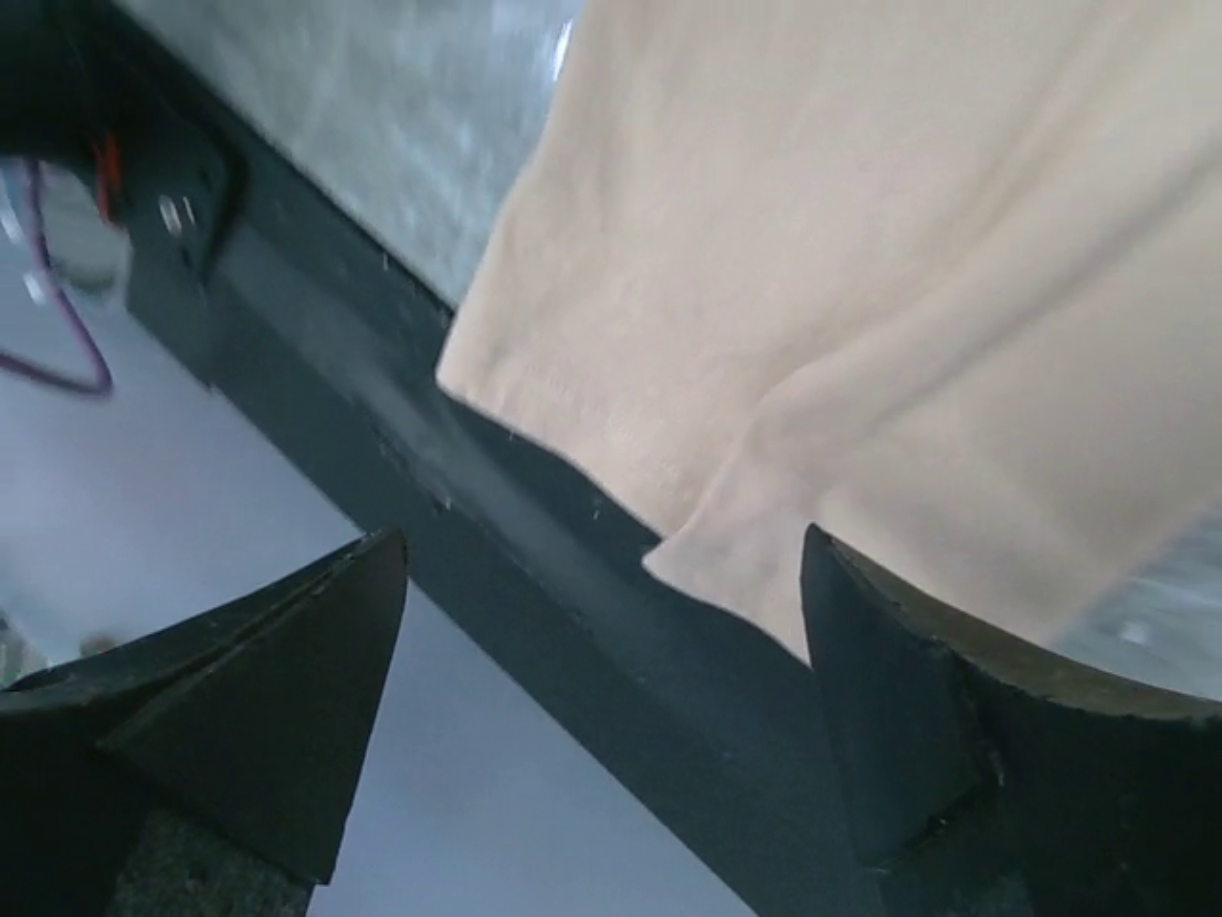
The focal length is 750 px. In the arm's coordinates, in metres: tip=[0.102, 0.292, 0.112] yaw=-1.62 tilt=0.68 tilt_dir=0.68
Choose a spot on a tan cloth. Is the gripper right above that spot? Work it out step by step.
Tan cloth: pixel (863, 268)
Spot straight below the gripper: (762, 411)
Error right in the picture ≈ 0.023 m
Error up in the picture ≈ 0.043 m
Picture right, in the arm's axes = (cos(yaw), sin(yaw)) = (cos(-1.62), sin(-1.62)) = (-0.049, -0.999)
Picture up, in the arm's axes = (-sin(yaw), cos(yaw)) = (0.999, -0.049)
Move = error right × picture right + error up × picture up = 0.023 × (-0.049, -0.999) + 0.043 × (0.999, -0.049) = (0.042, -0.025) m
New position = tip + move = (0.102, 0.292) + (0.042, -0.025) = (0.144, 0.267) m
Length of the move = √(0.042² + (-0.025)²) = 0.049 m
Lined up (within 0.02 m)? 0.049 ≥ 0.02, so no
